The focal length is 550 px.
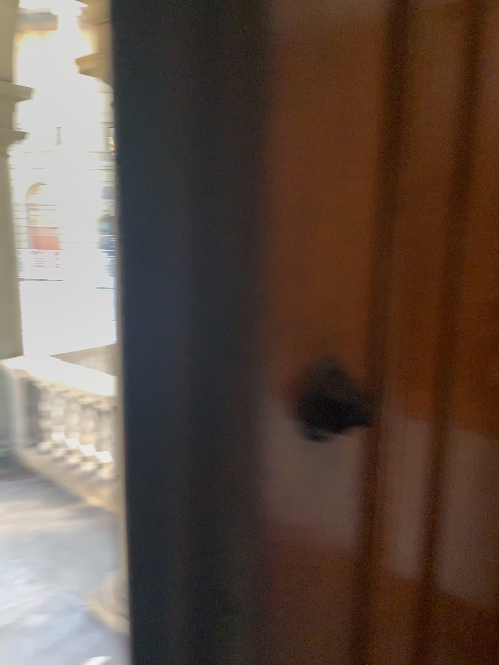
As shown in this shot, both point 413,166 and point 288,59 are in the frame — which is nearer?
point 288,59

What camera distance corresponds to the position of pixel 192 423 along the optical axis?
35 centimetres

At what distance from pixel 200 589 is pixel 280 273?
0.22m

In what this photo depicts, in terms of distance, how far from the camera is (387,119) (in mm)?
411

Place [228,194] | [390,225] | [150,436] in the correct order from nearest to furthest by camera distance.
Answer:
1. [228,194]
2. [150,436]
3. [390,225]

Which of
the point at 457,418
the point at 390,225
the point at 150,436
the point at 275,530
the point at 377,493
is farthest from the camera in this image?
the point at 457,418

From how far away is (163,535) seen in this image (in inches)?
13.7

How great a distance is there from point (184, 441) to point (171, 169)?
164 mm

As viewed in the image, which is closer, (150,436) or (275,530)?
(150,436)

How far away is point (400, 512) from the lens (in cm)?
60

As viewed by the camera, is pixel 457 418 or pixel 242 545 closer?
pixel 242 545

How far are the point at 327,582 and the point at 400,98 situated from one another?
1.26 feet

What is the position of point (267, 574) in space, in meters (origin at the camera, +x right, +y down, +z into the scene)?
(0.01, 0.17, 0.38)

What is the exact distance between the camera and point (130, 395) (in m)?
0.35

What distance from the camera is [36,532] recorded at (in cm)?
413

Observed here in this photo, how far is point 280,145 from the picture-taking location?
325mm

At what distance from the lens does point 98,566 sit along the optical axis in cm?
372

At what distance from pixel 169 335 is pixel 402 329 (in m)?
0.25

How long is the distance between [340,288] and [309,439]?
0.36 feet

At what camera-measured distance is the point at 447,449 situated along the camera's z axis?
0.71 m

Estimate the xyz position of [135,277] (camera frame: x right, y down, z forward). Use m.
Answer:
(-0.07, -0.03, 0.34)

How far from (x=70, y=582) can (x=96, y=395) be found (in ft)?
5.36

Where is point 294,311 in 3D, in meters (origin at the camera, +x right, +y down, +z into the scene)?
(0.03, -0.01, 0.36)
